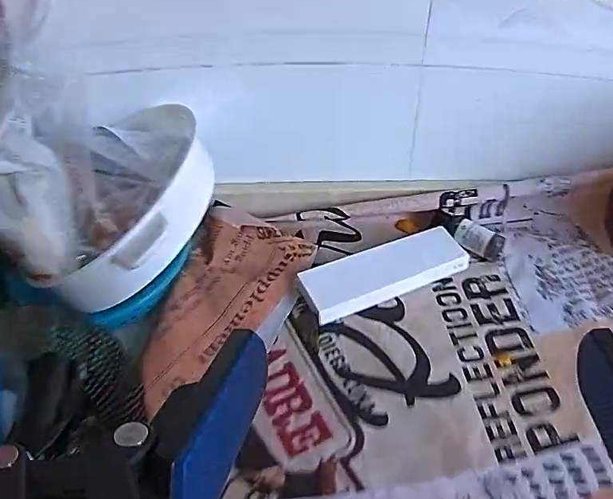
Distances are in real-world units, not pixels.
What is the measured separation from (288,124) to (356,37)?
9.3cm

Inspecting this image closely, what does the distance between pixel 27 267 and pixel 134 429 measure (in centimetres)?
30.1

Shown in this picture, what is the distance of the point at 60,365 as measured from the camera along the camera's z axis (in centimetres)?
30.2

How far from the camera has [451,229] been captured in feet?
1.492

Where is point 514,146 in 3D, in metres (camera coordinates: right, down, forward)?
(0.192, -0.096, 0.418)

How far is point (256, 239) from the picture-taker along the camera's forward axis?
0.456 metres

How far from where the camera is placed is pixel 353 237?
451 millimetres

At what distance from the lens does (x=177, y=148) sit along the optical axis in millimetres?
341

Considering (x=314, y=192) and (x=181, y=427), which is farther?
(x=314, y=192)

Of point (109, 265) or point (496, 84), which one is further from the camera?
point (496, 84)

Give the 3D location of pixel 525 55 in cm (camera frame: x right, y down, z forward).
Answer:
(17.9, -16.4, 35.8)

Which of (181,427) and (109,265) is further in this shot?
(109,265)

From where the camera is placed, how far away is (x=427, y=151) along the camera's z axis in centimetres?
42.1

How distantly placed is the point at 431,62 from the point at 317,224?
180mm

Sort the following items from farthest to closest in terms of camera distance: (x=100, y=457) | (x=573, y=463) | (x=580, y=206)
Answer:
(x=580, y=206) > (x=573, y=463) > (x=100, y=457)

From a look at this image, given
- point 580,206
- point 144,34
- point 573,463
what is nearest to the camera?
point 573,463

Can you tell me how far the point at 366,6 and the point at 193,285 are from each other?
0.271 metres

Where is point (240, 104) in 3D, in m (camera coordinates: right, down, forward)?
(-0.058, -0.116, 0.388)

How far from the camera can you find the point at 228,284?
419mm

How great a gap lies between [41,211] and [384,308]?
27.7 centimetres

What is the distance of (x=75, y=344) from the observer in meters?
0.319

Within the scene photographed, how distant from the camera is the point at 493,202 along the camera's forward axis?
1.471ft

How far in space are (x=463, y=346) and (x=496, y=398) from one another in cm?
5.3
